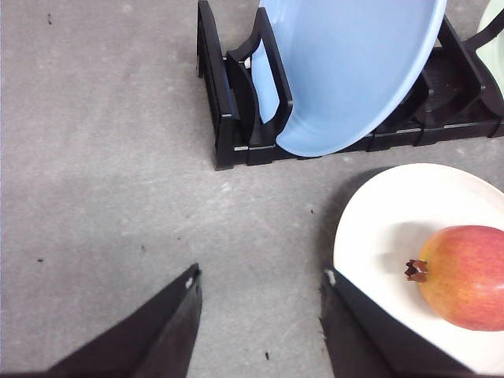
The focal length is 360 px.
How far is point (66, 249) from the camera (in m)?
0.275
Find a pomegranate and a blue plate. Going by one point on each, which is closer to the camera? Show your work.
Pomegranate: at (457, 271), depth ~ 24.9 cm
Blue plate: at (354, 55), depth ~ 27.7 cm
Depths: 24.9 < 27.7
Closer to the camera: pomegranate
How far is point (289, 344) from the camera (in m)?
0.272
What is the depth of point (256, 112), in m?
0.326
